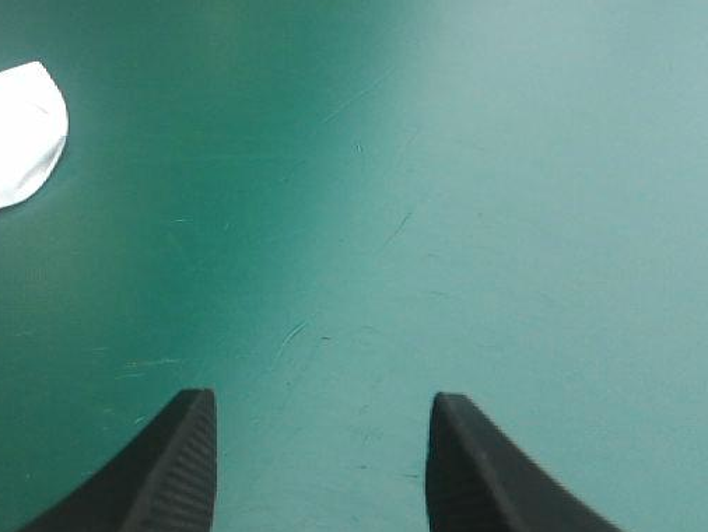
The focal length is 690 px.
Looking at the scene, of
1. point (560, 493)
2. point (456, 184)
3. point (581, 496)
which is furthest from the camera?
point (456, 184)

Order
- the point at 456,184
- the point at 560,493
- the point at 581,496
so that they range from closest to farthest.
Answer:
1. the point at 560,493
2. the point at 581,496
3. the point at 456,184

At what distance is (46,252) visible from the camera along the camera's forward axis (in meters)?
0.313

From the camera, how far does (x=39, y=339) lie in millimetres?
286

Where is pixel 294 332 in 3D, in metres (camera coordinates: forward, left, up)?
(0.300, 0.026, -0.029)

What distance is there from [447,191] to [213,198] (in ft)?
0.390

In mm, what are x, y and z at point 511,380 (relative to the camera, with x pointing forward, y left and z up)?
(297, -66, -48)

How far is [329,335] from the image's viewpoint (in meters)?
0.301

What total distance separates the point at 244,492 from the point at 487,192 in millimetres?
192

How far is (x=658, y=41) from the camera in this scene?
0.449 meters

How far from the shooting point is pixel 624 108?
1.338 ft

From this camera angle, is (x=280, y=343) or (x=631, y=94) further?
(x=631, y=94)

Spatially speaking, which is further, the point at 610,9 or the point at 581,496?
the point at 610,9

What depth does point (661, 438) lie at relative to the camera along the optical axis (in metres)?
0.288

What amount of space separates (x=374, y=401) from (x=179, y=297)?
0.319 feet

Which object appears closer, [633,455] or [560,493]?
[560,493]

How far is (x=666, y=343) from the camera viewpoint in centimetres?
31.4

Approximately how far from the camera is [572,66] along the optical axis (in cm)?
42.7

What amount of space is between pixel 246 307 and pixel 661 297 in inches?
7.48

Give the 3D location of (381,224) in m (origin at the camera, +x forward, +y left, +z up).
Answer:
(0.340, -0.013, 0.020)

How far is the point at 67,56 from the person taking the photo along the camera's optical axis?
39.7 cm

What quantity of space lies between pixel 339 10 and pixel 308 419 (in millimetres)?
280

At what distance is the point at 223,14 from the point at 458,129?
171mm
